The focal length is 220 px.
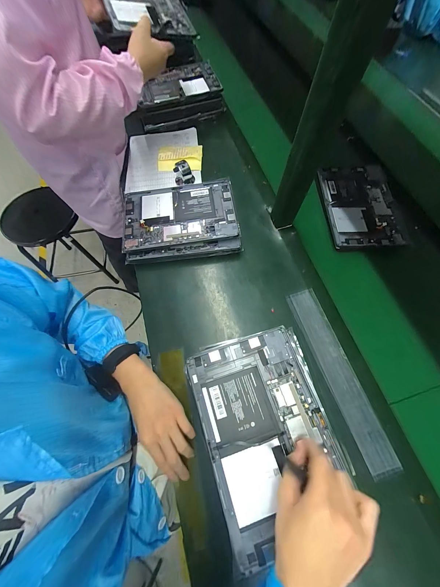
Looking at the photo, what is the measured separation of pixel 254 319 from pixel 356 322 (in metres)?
0.225

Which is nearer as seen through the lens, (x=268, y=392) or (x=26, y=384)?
(x=26, y=384)

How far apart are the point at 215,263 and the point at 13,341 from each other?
36.0 centimetres

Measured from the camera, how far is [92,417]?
31.9 cm

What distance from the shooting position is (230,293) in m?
0.482

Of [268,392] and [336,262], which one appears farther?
[336,262]

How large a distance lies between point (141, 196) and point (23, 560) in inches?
22.95

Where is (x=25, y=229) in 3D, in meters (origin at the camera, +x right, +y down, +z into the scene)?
(-0.936, -0.309, 1.063)

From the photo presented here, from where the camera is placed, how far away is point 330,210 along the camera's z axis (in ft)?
1.786

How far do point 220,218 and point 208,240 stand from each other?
63 mm

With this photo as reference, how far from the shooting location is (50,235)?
3.435 ft

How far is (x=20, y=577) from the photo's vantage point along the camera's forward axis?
0.172 meters

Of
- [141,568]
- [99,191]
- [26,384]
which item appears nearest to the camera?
[26,384]

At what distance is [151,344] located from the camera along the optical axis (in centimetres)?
44.2

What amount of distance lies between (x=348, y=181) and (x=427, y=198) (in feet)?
1.496

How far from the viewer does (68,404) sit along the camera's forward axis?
11.17 inches

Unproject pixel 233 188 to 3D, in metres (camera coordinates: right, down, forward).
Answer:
(0.035, -0.270, 0.563)

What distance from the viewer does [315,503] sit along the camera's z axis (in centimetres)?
22.5

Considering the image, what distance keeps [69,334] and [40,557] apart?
298mm

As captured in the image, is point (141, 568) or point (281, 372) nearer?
point (281, 372)

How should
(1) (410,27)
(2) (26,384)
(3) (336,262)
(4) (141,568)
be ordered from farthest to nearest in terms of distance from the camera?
(1) (410,27), (4) (141,568), (3) (336,262), (2) (26,384)

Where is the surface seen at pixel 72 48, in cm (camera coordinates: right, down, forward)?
(-27.9, -46.7, 41.4)

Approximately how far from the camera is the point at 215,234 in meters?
0.487
